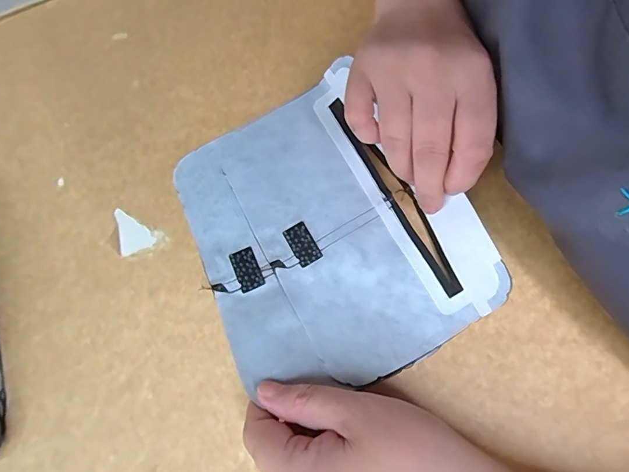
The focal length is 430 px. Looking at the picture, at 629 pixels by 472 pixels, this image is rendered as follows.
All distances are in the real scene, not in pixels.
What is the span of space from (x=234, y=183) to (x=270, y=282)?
76mm

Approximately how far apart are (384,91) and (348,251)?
0.338ft

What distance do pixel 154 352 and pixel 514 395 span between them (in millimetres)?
226

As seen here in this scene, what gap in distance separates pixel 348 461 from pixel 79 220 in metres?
0.243

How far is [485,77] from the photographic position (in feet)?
0.701

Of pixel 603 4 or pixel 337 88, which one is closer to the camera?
pixel 603 4

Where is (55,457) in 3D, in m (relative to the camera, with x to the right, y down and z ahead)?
(-0.156, 0.134, 0.270)

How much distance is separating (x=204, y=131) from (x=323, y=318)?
0.534 feet

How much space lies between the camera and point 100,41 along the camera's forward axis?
0.346 m

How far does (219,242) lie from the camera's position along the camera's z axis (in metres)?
0.297

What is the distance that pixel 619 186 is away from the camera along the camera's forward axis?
17.7 cm

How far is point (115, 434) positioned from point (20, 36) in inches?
12.22

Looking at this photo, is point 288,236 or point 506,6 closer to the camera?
point 506,6

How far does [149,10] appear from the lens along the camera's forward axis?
347 mm

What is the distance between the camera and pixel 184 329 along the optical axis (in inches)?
11.15

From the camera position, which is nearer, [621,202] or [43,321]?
[621,202]

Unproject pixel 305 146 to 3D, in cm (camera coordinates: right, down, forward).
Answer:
(-0.6, -6.4, 30.3)

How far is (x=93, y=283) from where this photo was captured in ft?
0.974

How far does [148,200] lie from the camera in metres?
0.311

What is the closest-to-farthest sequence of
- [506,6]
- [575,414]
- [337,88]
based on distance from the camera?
1. [506,6]
2. [575,414]
3. [337,88]

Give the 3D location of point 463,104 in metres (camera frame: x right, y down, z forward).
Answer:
(0.078, -0.069, 0.218)

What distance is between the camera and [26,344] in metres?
0.293

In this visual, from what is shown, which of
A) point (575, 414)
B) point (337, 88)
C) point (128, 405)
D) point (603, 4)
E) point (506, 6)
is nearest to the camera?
point (603, 4)
